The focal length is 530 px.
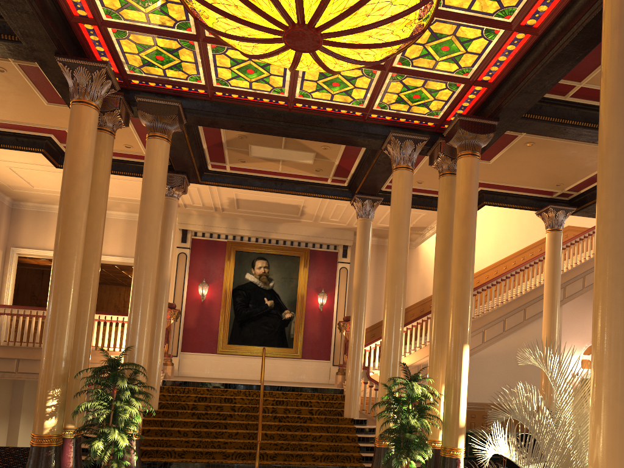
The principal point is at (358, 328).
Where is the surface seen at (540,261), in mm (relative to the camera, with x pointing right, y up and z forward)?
(4947, 1777, 14124)

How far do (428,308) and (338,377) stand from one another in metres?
5.74

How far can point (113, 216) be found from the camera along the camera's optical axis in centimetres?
1587

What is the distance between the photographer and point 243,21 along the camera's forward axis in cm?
577

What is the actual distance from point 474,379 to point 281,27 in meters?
9.93

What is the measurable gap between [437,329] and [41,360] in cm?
576

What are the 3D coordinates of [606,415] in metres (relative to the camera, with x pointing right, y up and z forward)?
(1.47, -0.51, 3.07)

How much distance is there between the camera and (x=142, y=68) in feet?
25.4

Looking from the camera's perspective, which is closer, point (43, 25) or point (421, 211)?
point (43, 25)

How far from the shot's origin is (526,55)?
6861 millimetres

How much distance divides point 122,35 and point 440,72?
4305 mm

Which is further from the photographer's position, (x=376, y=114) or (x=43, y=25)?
(x=376, y=114)

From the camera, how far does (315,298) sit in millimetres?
16570

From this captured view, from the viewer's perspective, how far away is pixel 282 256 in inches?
648

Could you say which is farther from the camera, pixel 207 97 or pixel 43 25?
pixel 207 97

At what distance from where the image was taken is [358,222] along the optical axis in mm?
11995

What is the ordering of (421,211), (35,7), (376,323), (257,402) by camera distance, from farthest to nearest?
1. (376,323)
2. (421,211)
3. (257,402)
4. (35,7)

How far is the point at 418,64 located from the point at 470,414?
8.81 metres

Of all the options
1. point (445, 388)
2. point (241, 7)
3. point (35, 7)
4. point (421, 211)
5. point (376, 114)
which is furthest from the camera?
point (421, 211)

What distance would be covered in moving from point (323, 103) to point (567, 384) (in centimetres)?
657

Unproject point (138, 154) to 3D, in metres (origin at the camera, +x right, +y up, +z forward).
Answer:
(-4.52, 3.60, 10.98)

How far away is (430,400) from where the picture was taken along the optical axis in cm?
868

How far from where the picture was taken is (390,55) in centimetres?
695
